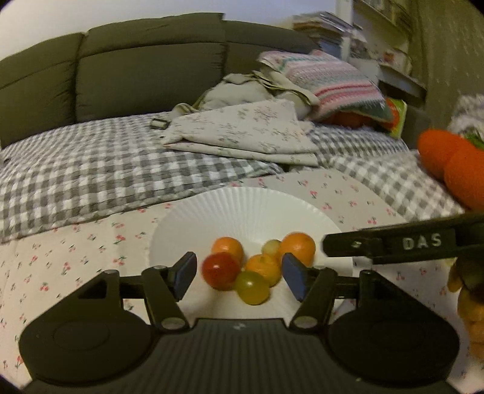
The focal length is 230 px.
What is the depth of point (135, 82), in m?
0.65
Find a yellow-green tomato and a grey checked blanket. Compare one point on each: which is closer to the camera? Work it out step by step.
Yellow-green tomato: pixel (253, 290), depth ≈ 18.6 cm
Grey checked blanket: pixel (96, 168), depth ≈ 31.6 cm
Depths: 18.6 < 31.6
Closer to the camera: yellow-green tomato
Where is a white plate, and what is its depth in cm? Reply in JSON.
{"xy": [253, 215], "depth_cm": 29.3}
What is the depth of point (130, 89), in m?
0.65
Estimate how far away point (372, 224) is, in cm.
29.5
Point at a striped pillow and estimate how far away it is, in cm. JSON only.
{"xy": [341, 89], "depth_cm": 53.2}
